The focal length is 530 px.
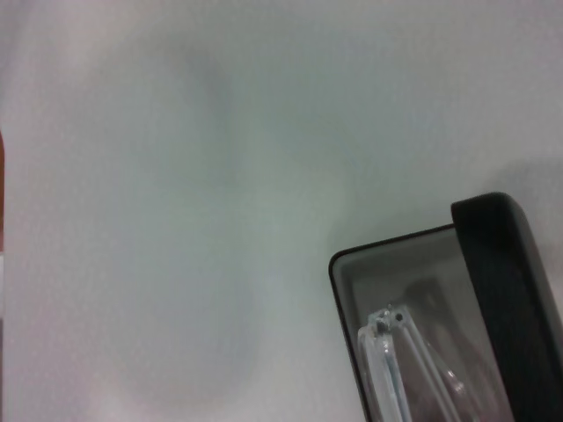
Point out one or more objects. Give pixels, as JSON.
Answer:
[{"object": "case", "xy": [493, 291]}, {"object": "glasses", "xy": [396, 360]}]

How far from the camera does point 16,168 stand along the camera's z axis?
0.26 m

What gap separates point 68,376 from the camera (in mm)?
245

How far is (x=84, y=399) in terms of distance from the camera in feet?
0.80

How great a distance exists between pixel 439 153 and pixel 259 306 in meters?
0.11

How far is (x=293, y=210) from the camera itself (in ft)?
0.80

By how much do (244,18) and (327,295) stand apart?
140mm

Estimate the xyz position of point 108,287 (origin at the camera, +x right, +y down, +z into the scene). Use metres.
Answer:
(-0.083, 0.034, 0.250)

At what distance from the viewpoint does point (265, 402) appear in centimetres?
23.2

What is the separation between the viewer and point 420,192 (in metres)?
0.24

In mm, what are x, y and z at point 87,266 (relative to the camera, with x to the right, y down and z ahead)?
(-94, 25, 252)

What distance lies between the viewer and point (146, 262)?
0.25 m

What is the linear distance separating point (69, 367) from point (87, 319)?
2.3 cm

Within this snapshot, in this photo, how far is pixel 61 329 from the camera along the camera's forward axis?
0.817 ft

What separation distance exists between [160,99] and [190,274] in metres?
0.09
